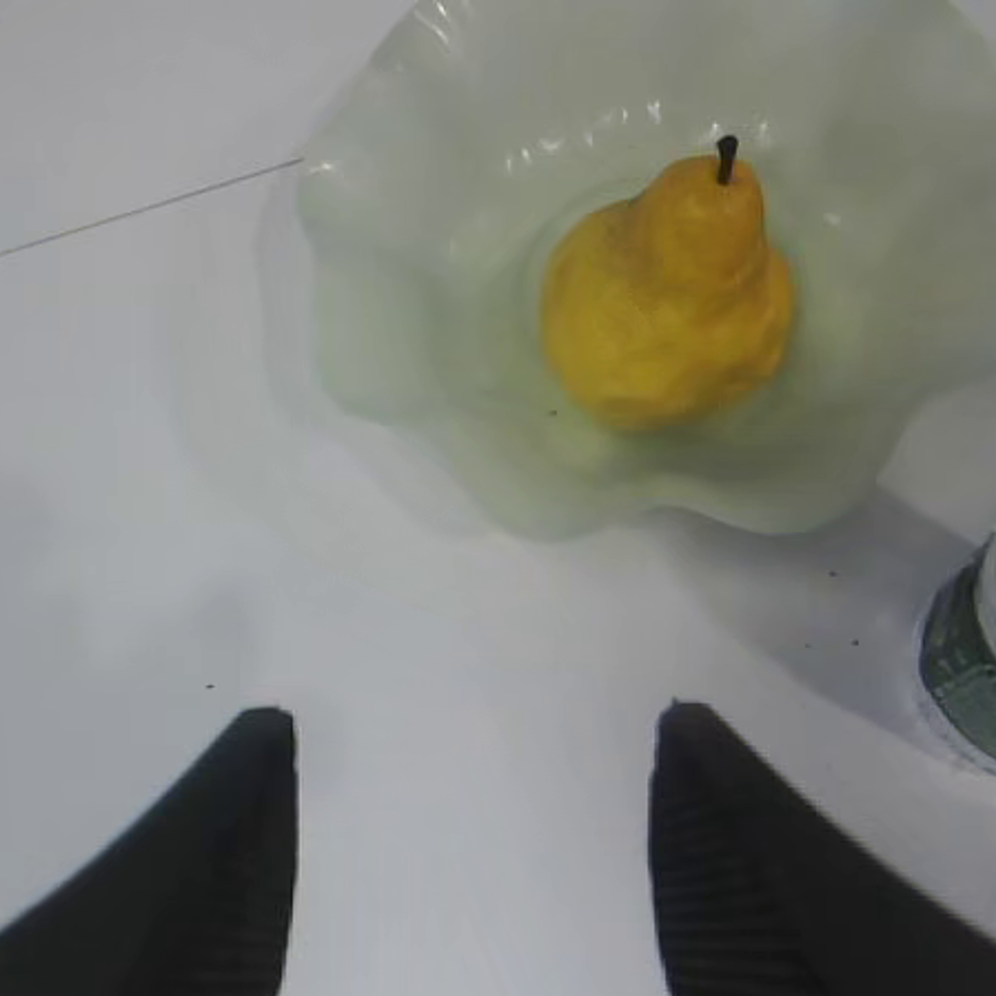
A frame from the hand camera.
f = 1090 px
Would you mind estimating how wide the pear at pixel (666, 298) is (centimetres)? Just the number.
7.2
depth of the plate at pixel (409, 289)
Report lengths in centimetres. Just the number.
36.6
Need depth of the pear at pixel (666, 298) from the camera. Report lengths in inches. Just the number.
11.8
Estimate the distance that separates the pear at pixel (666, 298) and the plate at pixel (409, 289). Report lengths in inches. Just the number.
3.9
